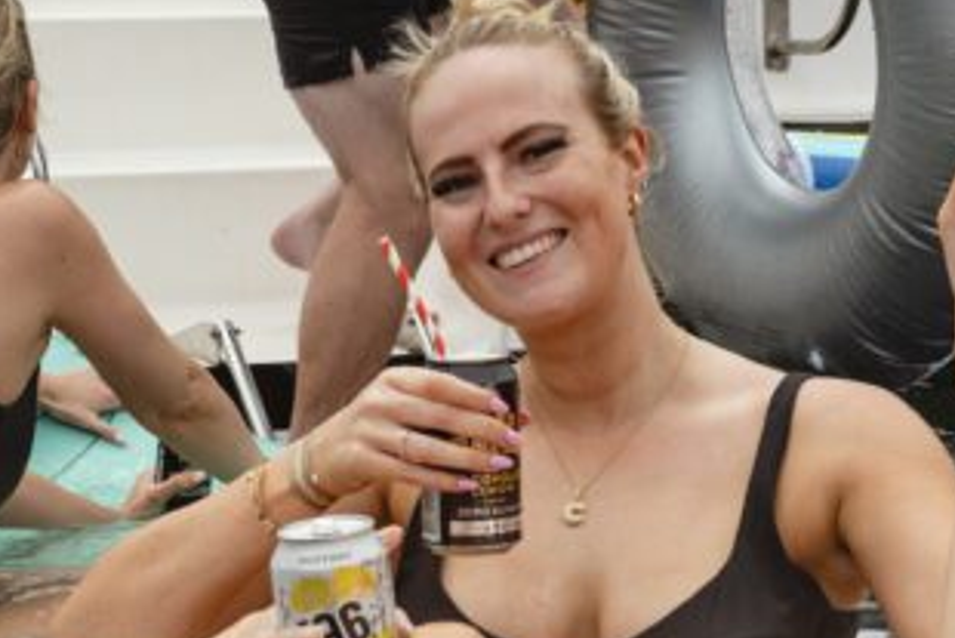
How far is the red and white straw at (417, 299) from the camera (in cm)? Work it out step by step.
Edges: (388, 235), (442, 362)
Real span ≈ 13.3 cm
Span in the image = √((442 - 388)² + (362 - 235)²) = 138 px
Focal length ≈ 2680 px
Depth = focal length × real span / span in the image = 2680 × 13.3 / 138 = 258.3 cm
